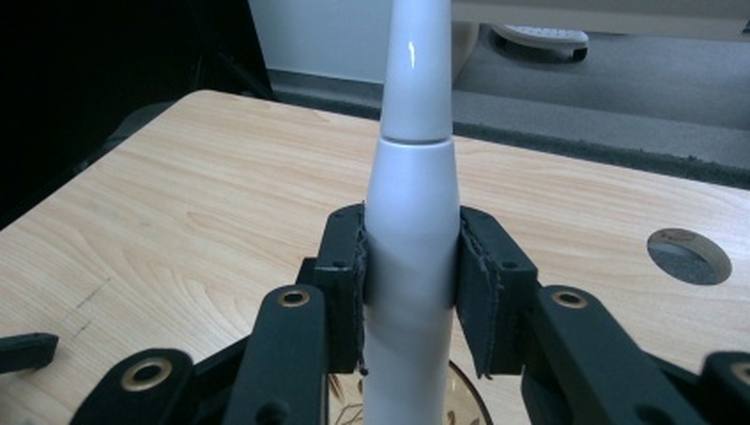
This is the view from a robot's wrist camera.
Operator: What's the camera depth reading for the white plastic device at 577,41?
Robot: 144.6 centimeters
